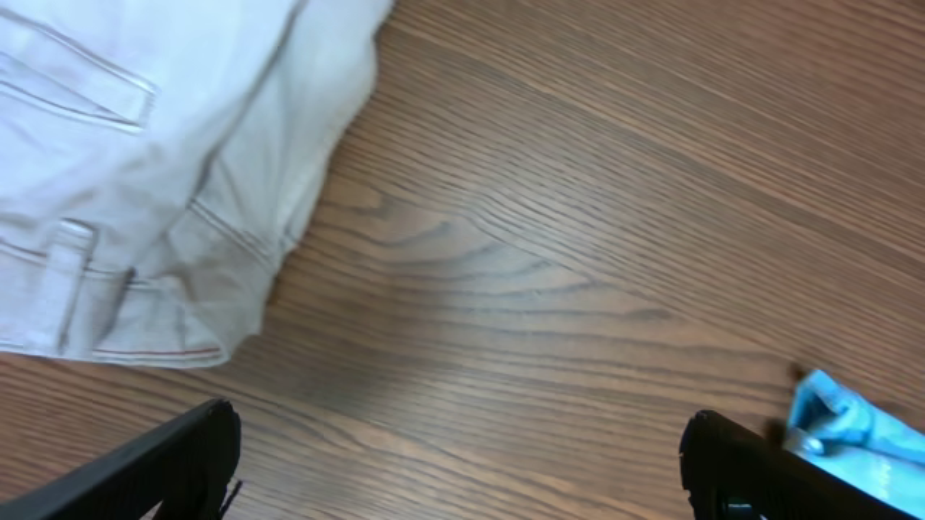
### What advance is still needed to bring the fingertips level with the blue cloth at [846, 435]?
139 mm

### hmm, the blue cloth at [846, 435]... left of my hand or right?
Right

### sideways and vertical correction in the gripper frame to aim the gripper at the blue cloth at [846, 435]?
Right: 234 mm and down: 149 mm

